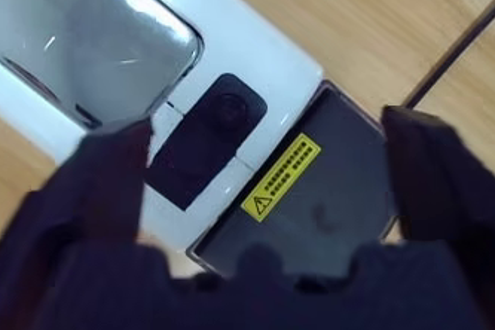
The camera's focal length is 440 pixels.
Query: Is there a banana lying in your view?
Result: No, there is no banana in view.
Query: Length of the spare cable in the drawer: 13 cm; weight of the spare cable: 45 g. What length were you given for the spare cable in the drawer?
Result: The spare cable in the drawer is 13 cm long.
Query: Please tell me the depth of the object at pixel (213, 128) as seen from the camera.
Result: The distance from the camera to the object at pixel (213, 128) is 15.1 cm.
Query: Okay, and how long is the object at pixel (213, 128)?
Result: Judging from the image, the object at pixel (213, 128) is about 4.8 cm long.
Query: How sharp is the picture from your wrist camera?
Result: Somewhat blurry and low resolution
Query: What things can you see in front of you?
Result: White device with a shiny lid, black panel, dark tray-like part, yellow warning label, wooden surface, dark gripper fingers
